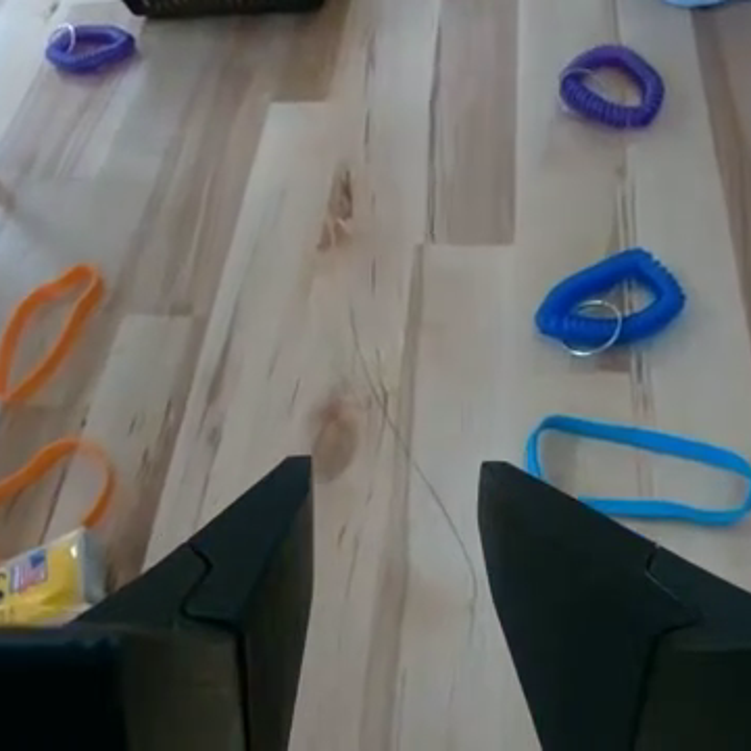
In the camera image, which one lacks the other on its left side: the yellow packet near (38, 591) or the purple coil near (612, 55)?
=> the yellow packet
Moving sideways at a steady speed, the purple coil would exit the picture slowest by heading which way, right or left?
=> left
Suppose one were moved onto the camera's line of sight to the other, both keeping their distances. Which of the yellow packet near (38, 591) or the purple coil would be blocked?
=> the purple coil
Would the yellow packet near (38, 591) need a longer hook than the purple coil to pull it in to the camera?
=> no
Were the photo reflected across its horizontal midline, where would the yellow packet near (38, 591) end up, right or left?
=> left
